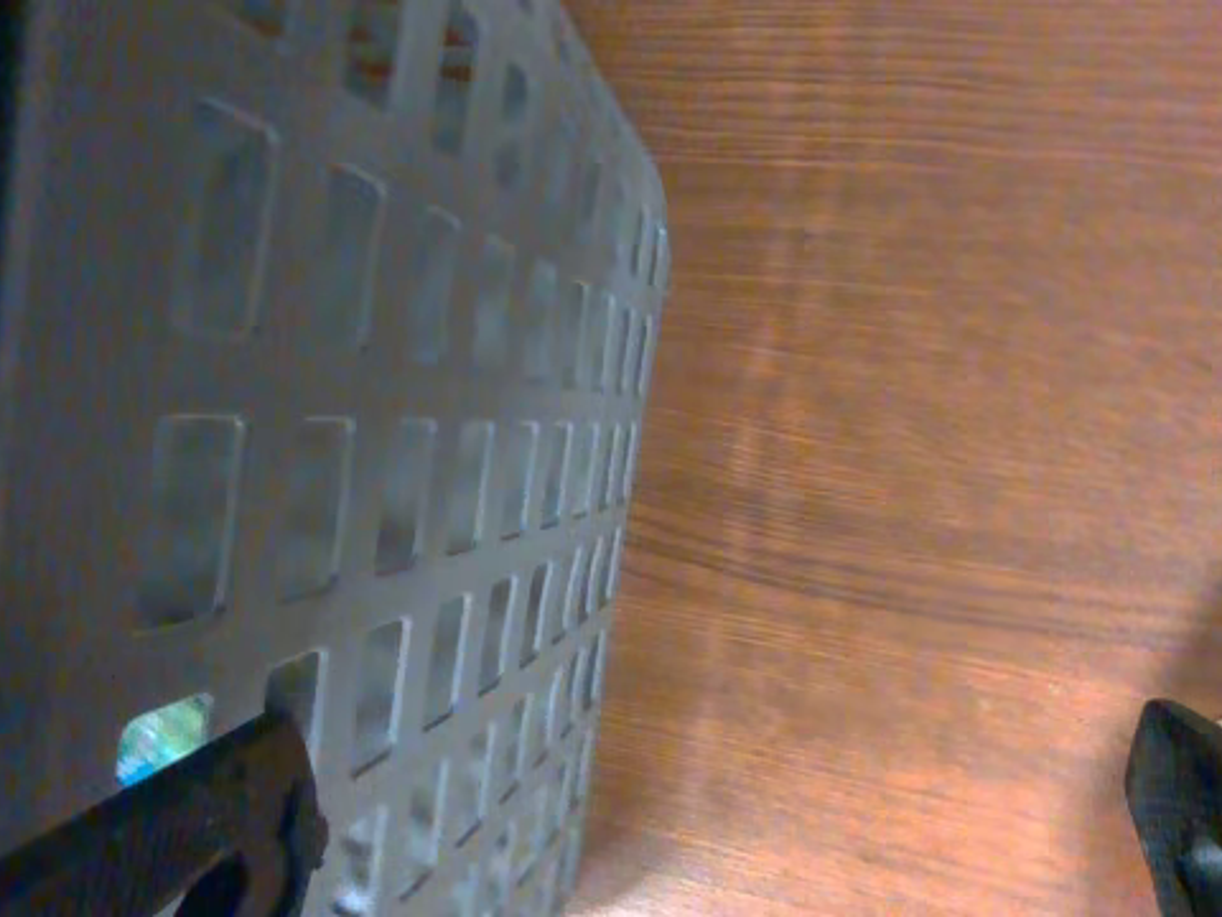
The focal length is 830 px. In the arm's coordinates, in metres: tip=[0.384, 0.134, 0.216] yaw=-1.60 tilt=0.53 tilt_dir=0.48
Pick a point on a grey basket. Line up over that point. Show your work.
Grey basket: at (319, 352)
Where the gripper would land: (889, 554)
Offset right in the picture ~ -0.067 m
Offset up in the picture ~ 0.049 m
Picture right, in the arm's axes = (cos(yaw), sin(yaw)) = (cos(-1.60), sin(-1.60)) = (-0.029, -1.000)
Picture up, in the arm's axes = (-sin(yaw), cos(yaw)) = (1.000, -0.029)
Move = offset right * picture right + offset up * picture up = -0.067 * (-0.029, -1.000) + 0.049 * (1.000, -0.029) = (0.051, 0.066) m
New position = tip + move = (0.384, 0.134) + (0.051, 0.066) = (0.435, 0.200) m
Length of the move = sqrt(0.051**2 + 0.066**2) = 0.083 m
Lined up already (within 0.02 m)? 0.083 >= 0.02, so no
